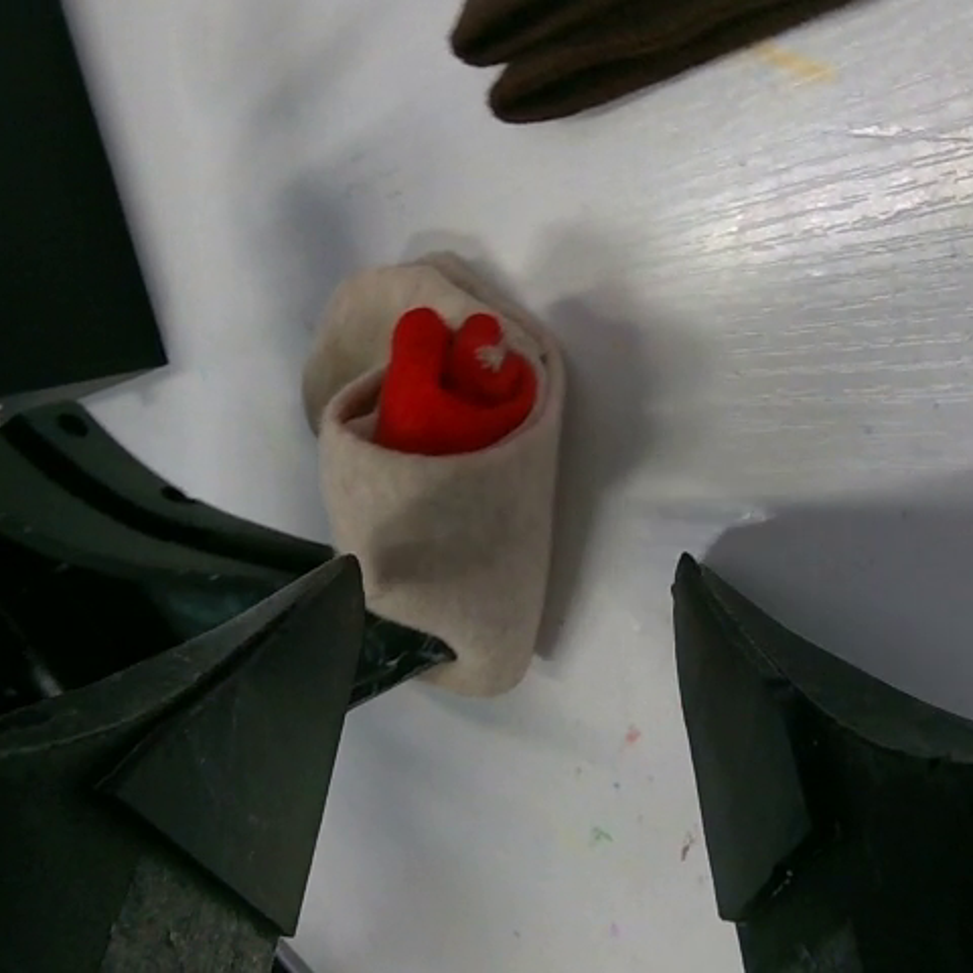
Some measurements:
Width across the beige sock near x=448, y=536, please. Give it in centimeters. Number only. 4.5
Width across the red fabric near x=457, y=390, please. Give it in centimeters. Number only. 2.7
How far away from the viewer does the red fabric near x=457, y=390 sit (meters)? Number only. 0.144
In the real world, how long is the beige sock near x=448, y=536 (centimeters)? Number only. 8.4
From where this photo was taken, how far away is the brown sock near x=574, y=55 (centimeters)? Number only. 12.3
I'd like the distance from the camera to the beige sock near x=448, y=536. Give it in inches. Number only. 6.1
